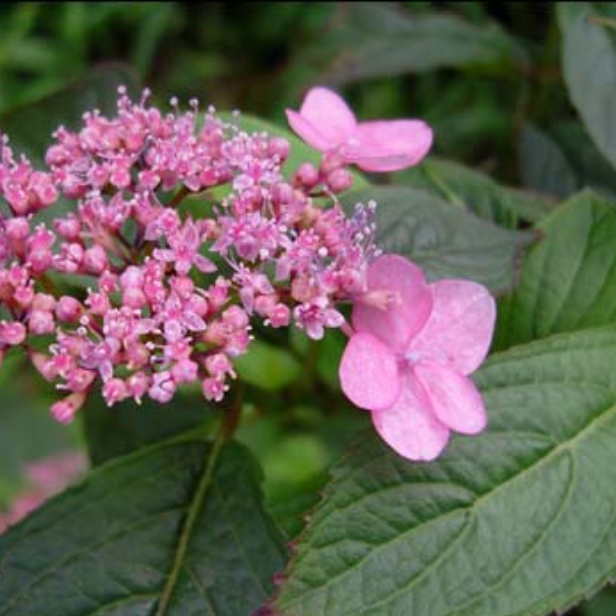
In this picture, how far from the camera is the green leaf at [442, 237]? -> 10.0 inches
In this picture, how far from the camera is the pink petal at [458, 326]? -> 9.2 inches
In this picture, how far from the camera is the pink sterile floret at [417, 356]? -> 9.1 inches
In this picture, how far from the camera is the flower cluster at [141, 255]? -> 9.5 inches
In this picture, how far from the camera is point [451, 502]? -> 9.6 inches
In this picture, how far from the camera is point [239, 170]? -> 9.6 inches
